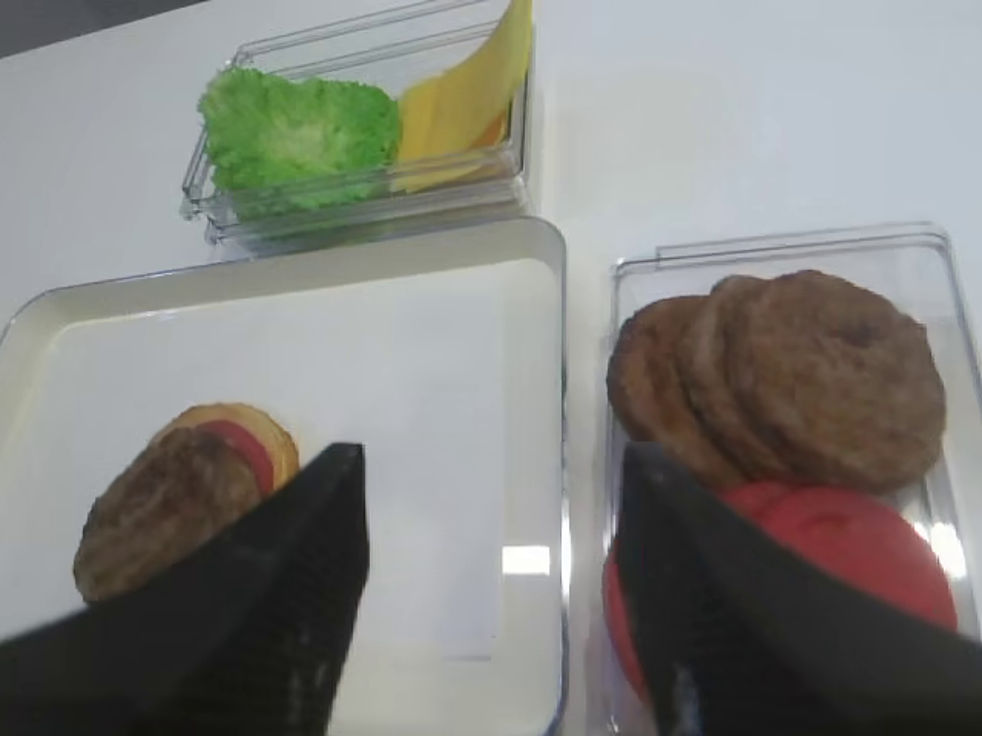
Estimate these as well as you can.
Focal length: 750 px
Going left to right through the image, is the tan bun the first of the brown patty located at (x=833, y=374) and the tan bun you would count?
yes
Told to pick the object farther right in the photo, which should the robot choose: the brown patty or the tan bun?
the brown patty
